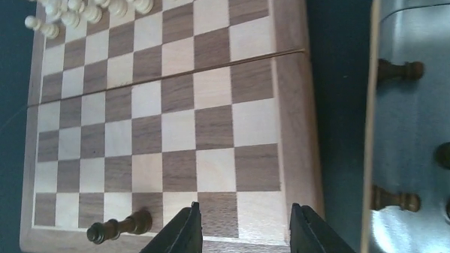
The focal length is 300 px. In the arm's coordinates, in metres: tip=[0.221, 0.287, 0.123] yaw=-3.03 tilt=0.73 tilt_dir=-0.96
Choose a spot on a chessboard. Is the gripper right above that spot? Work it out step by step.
Chessboard: at (176, 105)
Spot straight below the gripper: (304, 199)
Offset right in the image ≈ -0.095 m
Offset up in the image ≈ 0.067 m
Image right, in the arm's axes = (cos(yaw), sin(yaw)) = (cos(-3.03), sin(-3.03)) = (-0.994, -0.111)
Image up, in the arm's axes = (-sin(yaw), cos(yaw)) = (0.111, -0.994)
Move = offset right × image right + offset up × image up = -0.095 × (-0.994, -0.111) + 0.067 × (0.111, -0.994) = (0.102, -0.056) m
Target = tip + move = (0.221, 0.287) + (0.102, -0.056) = (0.323, 0.231) m
Distance to move = √(0.102² + (-0.056)²) = 0.116 m
Lined up (within 0.02 m)? 0.116 ≥ 0.02, so no
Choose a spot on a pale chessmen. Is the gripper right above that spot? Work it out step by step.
Pale chessmen: at (50, 30)
Spot straight below the gripper: (304, 199)
Offset right in the image ≈ -0.247 m
Offset up in the image ≈ 0.158 m
Image right, in the arm's axes = (cos(yaw), sin(yaw)) = (cos(-3.03), sin(-3.03)) = (-0.994, -0.111)
Image up, in the arm's axes = (-sin(yaw), cos(yaw)) = (0.111, -0.994)
Move = offset right × image right + offset up × image up = -0.247 × (-0.994, -0.111) + 0.158 × (0.111, -0.994) = (0.263, -0.130) m
Target = tip + move = (0.221, 0.287) + (0.263, -0.130) = (0.484, 0.157) m
Distance to move = √(0.263² + (-0.130)²) = 0.293 m
Lined up (within 0.02 m)? 0.293 ≥ 0.02, so no
